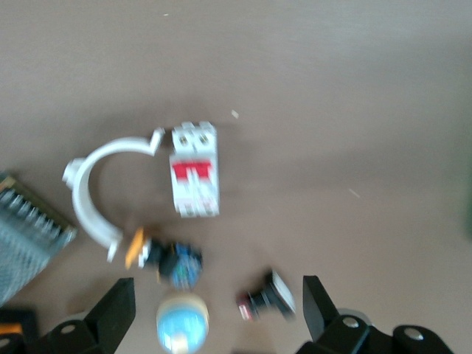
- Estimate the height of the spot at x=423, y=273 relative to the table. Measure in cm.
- 0.0 centimeters
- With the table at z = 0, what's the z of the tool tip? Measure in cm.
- 15.5 centimeters
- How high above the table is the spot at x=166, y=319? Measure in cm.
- 2.9 centimeters
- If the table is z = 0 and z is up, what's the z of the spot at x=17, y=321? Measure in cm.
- 1.8 centimeters
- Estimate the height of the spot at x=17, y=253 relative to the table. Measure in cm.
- 4.1 centimeters
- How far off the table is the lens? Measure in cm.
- 28.9 centimeters
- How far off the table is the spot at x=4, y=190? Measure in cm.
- 1.6 centimeters
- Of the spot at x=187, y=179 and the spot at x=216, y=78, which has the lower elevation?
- the spot at x=216, y=78
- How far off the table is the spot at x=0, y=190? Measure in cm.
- 1.8 centimeters
